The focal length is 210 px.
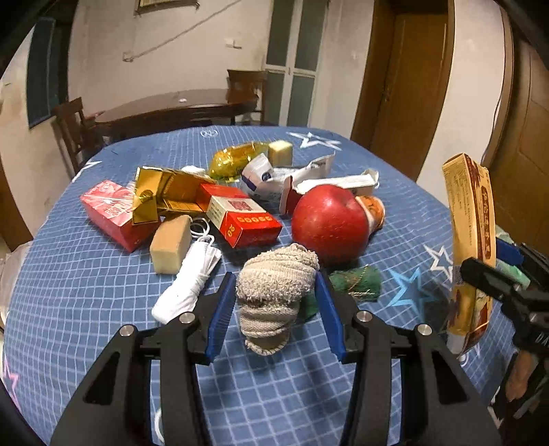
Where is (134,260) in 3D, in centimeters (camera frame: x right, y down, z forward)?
(-15.0, 3.3, 18.5)

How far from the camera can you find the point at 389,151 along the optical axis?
6.191ft

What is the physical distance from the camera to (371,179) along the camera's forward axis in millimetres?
266

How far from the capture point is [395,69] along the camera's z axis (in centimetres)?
143.8

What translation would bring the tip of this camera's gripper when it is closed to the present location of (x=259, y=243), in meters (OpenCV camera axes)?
(-0.017, -0.021, 0.077)

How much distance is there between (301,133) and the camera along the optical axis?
568mm

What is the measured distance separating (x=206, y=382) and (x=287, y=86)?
2.614 meters

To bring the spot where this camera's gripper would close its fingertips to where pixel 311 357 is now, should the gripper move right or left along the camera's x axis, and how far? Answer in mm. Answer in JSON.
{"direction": "right", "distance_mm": 26}

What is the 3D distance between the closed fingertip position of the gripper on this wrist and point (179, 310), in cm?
7.8

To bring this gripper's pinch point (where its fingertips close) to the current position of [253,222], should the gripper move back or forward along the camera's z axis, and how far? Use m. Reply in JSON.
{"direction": "forward", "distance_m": 0.068}

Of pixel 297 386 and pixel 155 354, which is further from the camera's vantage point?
pixel 297 386

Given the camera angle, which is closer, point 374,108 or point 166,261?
point 166,261

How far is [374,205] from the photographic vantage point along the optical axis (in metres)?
0.252

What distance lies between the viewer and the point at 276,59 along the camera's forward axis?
1.776 metres

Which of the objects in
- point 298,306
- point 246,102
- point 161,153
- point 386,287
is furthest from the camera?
point 246,102

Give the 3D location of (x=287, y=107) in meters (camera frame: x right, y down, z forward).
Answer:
(0.128, -1.446, 2.233)

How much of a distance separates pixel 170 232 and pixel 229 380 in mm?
136

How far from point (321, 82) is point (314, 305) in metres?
2.681

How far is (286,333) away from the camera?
11.2cm

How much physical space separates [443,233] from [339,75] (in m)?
2.445

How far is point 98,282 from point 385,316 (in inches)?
11.22

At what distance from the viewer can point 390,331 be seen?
6.8 centimetres

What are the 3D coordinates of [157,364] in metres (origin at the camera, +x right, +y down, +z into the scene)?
(-0.091, 0.103, 0.117)

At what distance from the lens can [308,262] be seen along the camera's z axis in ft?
0.390

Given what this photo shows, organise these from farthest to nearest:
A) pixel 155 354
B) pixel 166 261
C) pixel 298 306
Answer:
pixel 166 261, pixel 298 306, pixel 155 354

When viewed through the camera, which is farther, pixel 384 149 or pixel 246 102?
pixel 384 149

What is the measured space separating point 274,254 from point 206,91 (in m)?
1.810
